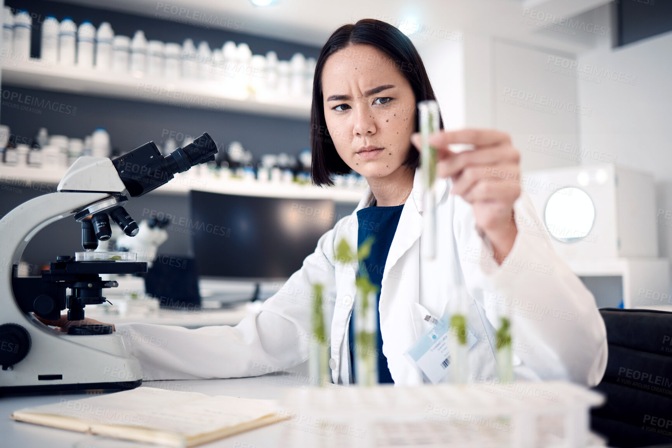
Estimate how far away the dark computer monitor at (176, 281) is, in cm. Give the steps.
Opposite edges: (144, 281), (198, 282)
Real size ≈ 26.9 cm
Size in pixels = √((198 - 144)² + (282 - 281)²) = 54 px
Focal length ≈ 490 px
Distance from the camera = focal length · real size / size in pixels = 490 · 26.9 / 54 = 244.1 cm
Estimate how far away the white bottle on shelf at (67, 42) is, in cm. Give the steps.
Opposite edges: (68, 18), (67, 65)
Real size ≈ 24.1 cm
Size in pixels = √((68 - 67)² + (65 - 18)²) = 47 px
Distance from the camera = focal length · real size / size in pixels = 490 · 24.1 / 47 = 251.3 cm
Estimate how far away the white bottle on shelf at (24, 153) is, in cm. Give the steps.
Opposite edges: (23, 143), (23, 166)
Real size ≈ 10.9 cm
Size in pixels = 166 - 143 = 23 px
Distance from the camera = focal length · real size / size in pixels = 490 · 10.9 / 23 = 232.2 cm
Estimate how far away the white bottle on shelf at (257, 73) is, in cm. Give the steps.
Opposite edges: (258, 54), (256, 96)
Real size ≈ 25.3 cm
Size in pixels = √((258 - 256)² + (96 - 54)²) = 42 px
Distance from the camera = focal length · real size / size in pixels = 490 · 25.3 / 42 = 295.2 cm
